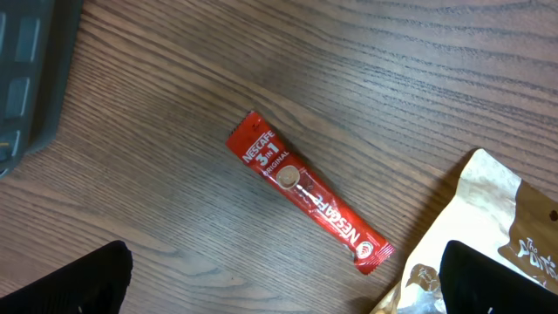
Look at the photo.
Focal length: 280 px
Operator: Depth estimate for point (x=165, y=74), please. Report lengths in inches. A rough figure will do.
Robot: About 8 in from the camera.
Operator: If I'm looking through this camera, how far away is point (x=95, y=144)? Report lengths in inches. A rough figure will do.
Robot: Roughly 9 in from the viewpoint.
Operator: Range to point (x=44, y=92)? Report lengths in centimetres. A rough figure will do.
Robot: Point (x=44, y=92) sits about 19 cm away.
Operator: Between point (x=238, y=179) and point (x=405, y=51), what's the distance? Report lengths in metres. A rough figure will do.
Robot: Roughly 0.15 m.
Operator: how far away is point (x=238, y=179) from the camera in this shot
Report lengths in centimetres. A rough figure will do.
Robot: 23 cm from the camera.
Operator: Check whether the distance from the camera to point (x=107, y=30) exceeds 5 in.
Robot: Yes.
